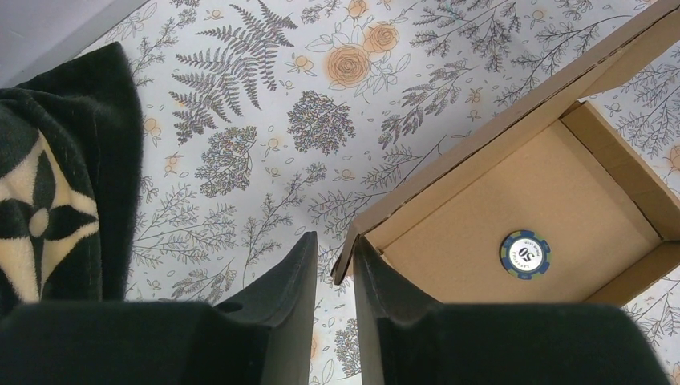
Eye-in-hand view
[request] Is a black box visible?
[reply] nope
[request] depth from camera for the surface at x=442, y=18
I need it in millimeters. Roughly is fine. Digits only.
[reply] 314
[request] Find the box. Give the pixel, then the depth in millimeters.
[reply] x=513, y=200, 287 mm
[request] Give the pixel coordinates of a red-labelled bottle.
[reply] not visible
